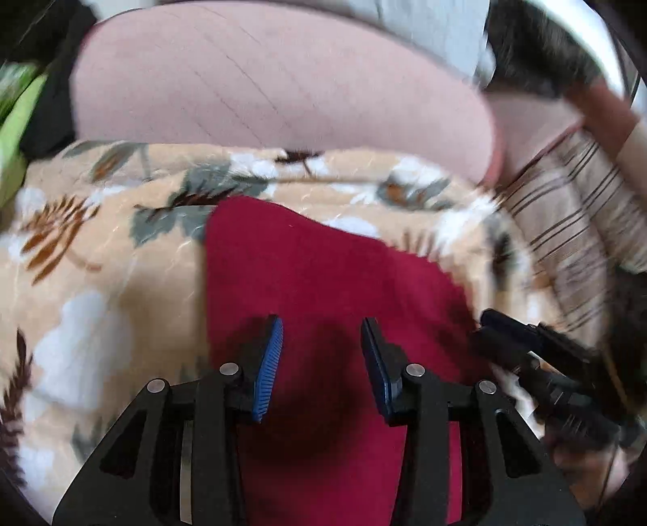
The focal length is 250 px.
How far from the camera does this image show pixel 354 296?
160mm

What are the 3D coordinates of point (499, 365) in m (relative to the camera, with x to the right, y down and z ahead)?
(0.123, 0.070, 0.129)

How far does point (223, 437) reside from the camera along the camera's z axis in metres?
0.05

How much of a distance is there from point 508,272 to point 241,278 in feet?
1.06

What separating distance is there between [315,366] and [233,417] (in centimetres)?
7.4

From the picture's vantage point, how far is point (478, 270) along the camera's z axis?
26.4 centimetres

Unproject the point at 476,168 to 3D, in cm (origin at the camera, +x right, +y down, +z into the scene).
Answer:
(26.5, -16.3, 34.2)

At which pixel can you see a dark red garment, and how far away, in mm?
(324,291), 156 mm

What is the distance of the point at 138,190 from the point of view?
7.08 inches

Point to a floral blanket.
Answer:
(101,251)

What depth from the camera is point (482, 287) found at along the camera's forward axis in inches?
9.91

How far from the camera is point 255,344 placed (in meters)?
0.09

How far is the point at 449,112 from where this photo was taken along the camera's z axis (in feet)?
0.91

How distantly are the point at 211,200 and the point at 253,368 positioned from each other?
0.16m

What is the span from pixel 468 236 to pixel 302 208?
221 mm

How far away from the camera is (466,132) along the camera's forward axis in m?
0.30

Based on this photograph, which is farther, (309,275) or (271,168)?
(271,168)

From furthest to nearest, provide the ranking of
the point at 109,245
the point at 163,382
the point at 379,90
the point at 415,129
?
the point at 415,129
the point at 379,90
the point at 109,245
the point at 163,382

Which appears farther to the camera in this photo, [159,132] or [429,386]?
[159,132]
